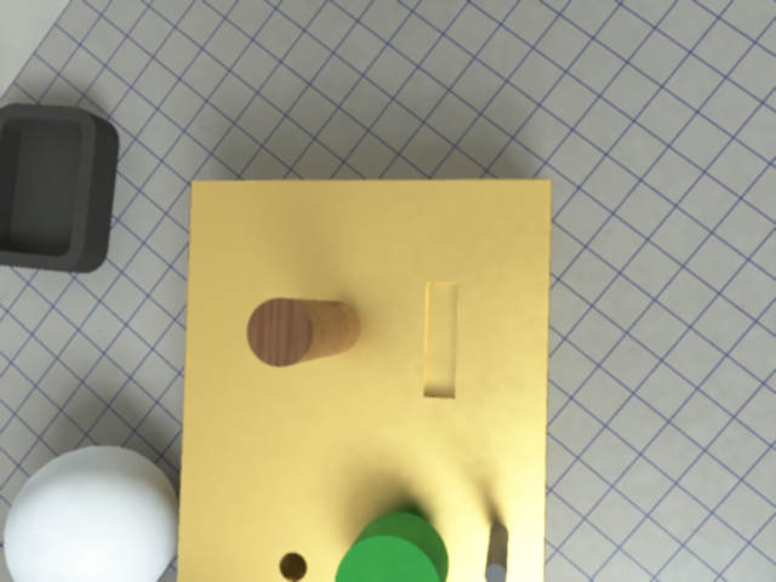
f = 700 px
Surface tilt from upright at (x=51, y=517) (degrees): 67
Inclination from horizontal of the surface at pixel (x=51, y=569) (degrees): 10
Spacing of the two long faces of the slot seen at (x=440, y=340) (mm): 11
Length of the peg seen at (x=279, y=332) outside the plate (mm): 61
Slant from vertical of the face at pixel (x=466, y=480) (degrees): 90
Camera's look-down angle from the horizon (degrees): 79
